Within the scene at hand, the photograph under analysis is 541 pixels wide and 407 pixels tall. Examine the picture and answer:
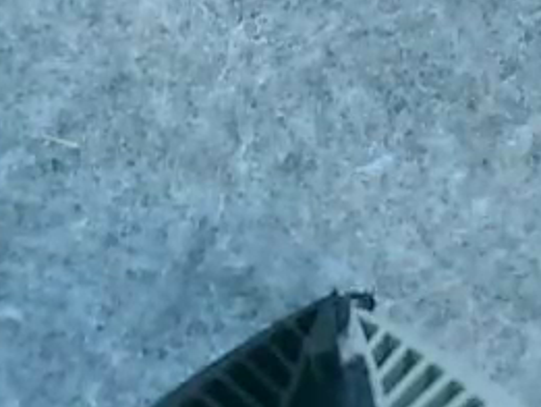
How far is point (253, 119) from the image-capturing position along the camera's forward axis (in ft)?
0.46

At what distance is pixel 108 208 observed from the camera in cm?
14.4

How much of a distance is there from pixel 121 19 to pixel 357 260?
0.05 m

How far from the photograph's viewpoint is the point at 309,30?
0.14m

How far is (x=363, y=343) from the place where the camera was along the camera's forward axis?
11.8cm

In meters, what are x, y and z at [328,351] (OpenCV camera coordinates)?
(0.007, 0.019, 0.120)

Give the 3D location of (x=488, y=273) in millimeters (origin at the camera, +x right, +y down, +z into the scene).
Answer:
(31, 10, 131)

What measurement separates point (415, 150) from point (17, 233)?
6.1cm

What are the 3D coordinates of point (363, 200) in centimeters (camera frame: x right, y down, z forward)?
(1.4, 0.0, 13.6)

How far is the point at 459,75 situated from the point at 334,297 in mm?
37

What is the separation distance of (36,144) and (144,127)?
1.7 cm

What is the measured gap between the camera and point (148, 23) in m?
0.14

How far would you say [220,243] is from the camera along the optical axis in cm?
14.0

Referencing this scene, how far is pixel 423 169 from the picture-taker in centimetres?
13.5

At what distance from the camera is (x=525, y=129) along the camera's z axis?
132 mm

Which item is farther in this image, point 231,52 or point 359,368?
point 231,52

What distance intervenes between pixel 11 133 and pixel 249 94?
3.7 centimetres

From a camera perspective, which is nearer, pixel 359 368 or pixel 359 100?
pixel 359 368

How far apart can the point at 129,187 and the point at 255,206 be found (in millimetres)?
20

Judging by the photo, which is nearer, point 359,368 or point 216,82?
point 359,368

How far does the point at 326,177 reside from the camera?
0.450 feet
